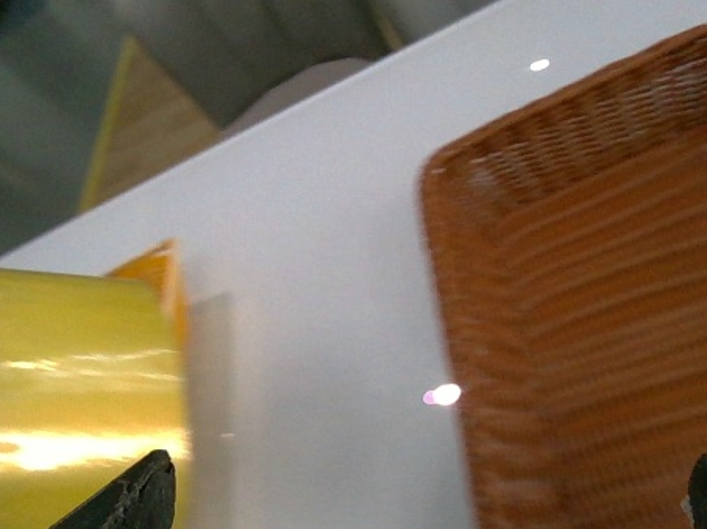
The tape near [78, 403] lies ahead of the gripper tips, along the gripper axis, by 0.065 meters.
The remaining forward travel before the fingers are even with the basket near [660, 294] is 0.284 meters.
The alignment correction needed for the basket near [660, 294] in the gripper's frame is 0.172 meters right and 0.110 meters down.
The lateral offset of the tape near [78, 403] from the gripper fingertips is 0.093 meters left.
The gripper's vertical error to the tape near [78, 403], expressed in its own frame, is 0.035 meters down.
